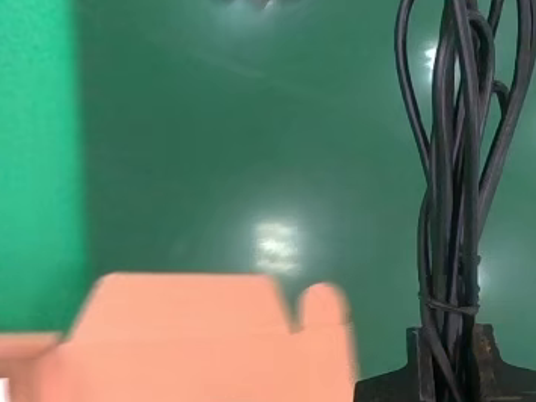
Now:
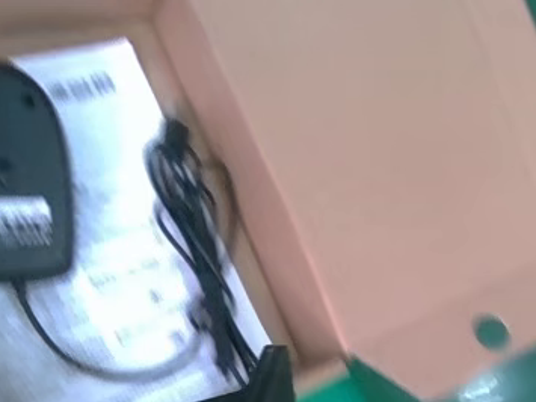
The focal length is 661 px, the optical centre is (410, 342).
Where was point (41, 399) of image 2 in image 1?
out of view
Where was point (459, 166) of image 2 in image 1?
out of view
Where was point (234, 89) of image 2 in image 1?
out of view
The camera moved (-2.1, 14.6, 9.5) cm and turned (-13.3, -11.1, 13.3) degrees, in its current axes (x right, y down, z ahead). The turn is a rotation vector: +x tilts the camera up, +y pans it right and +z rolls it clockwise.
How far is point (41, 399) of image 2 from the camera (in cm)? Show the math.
Same point in image 1: out of view, so can't triangulate
Depth ≈ 32.7 cm
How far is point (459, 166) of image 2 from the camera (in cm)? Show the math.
Same point in image 1: out of view, so can't triangulate
Depth ≈ 41.8 cm
